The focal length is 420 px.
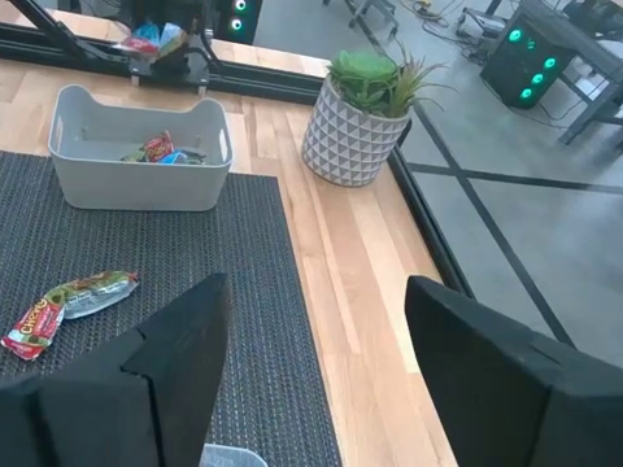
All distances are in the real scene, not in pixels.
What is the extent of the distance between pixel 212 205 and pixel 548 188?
266.1 centimetres

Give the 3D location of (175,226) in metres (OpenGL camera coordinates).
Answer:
(-0.163, 0.009, -0.493)

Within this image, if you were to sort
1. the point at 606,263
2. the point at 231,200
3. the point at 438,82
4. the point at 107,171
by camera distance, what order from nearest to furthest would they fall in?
the point at 107,171, the point at 231,200, the point at 606,263, the point at 438,82

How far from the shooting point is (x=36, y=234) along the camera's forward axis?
1.391ft

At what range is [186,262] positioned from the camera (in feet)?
1.521

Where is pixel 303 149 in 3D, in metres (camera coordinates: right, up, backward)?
(-0.014, 0.131, -0.660)

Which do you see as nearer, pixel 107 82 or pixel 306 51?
pixel 107 82

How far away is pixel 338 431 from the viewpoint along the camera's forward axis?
0.397 metres

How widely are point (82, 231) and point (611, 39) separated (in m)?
4.118

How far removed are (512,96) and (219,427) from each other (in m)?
3.823

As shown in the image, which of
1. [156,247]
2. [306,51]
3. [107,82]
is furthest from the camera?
[306,51]

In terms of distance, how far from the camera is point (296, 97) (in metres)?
0.763

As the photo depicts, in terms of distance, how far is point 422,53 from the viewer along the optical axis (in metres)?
3.537

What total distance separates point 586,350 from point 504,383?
1.961m

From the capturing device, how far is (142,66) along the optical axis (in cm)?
64.3

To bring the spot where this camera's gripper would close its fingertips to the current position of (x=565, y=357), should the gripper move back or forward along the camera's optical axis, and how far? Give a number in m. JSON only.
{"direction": "back", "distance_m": 0.041}

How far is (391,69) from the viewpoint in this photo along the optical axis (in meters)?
0.584

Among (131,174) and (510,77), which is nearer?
(131,174)

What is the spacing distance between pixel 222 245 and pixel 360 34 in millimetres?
3461

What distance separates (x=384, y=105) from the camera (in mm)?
577

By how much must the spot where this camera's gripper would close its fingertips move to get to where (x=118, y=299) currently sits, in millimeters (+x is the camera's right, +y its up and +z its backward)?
(-190, -46, -288)

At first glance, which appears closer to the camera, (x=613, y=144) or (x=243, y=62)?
(x=243, y=62)

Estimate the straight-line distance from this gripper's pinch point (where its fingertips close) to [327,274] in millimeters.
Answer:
413

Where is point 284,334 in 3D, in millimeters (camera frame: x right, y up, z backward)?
(-29, -106, -447)

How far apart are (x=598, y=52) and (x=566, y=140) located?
2.146ft

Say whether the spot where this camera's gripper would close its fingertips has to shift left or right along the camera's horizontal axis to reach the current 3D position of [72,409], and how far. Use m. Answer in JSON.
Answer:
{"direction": "left", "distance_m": 0.025}

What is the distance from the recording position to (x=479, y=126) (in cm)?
299.9
